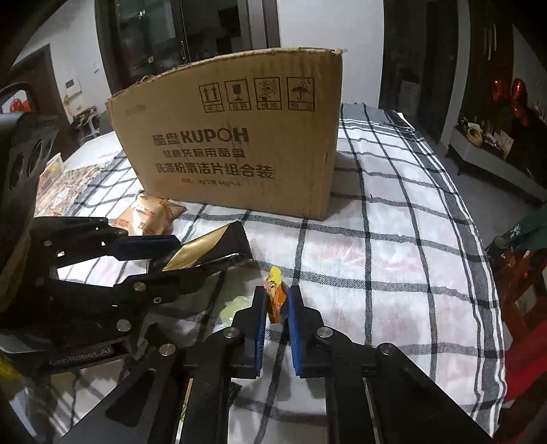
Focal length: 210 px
Ranking point 376,211 and point 397,260 by depth, the farther comes out as point 376,211.
Ranking point 148,115 and point 147,207 by depth, the farther comes out as point 147,207.
Ranking point 239,110 and point 188,172 by depth, the farther comes out as point 188,172.
From where the picture was taken, point 291,130 is about 13cm away.
